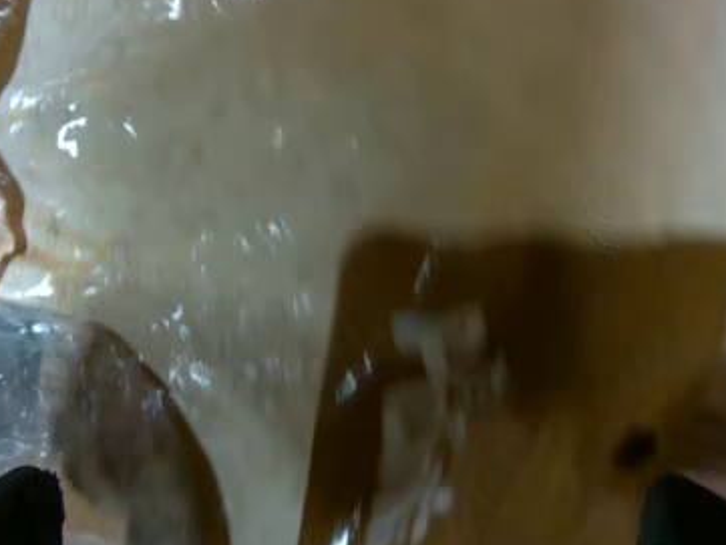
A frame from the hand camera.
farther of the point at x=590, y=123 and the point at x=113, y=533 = point at x=113, y=533
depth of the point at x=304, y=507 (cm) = 11.7
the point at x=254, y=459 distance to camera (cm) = 11.6
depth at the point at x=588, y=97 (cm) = 8.9
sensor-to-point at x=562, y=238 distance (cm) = 9.6
